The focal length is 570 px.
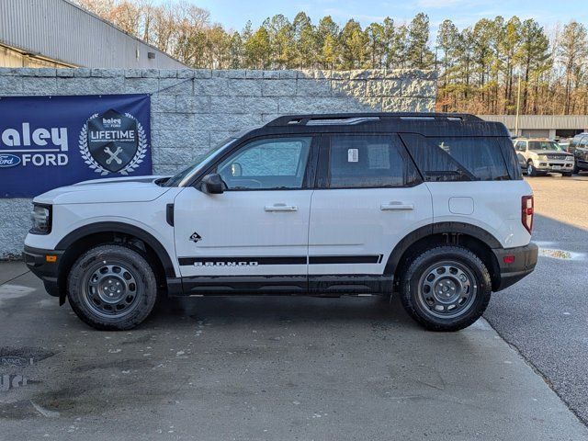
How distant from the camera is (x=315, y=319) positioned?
584cm

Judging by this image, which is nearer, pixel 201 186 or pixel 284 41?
pixel 201 186

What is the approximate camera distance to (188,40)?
6366 centimetres

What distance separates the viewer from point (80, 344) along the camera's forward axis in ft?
16.5

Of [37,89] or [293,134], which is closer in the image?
[293,134]

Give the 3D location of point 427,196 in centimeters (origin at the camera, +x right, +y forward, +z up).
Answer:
(122, 520, 22)

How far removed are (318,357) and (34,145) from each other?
5762 millimetres

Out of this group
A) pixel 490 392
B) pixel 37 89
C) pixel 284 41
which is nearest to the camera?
pixel 490 392

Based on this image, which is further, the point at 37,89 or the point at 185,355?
the point at 37,89

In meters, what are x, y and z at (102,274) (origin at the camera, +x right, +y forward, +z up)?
(-1.77, 5.27, -0.50)

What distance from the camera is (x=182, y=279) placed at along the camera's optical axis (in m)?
5.24

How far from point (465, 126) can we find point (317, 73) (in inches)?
137

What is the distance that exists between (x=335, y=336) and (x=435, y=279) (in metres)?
1.06

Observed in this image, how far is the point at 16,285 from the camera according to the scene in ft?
23.4

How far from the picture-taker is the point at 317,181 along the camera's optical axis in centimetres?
525

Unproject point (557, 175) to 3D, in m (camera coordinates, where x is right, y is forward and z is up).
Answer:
(12.79, 27.75, 2.16)

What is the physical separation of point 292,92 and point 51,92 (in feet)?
11.3

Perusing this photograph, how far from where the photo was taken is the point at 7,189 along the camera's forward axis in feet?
27.4

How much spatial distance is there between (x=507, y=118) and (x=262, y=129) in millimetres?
75509

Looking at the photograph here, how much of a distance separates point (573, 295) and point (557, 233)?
14.9 ft

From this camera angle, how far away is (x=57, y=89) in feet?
26.9

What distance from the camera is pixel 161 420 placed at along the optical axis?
3.65 m

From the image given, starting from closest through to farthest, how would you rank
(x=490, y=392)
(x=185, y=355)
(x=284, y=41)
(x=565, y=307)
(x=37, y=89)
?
1. (x=490, y=392)
2. (x=185, y=355)
3. (x=565, y=307)
4. (x=37, y=89)
5. (x=284, y=41)
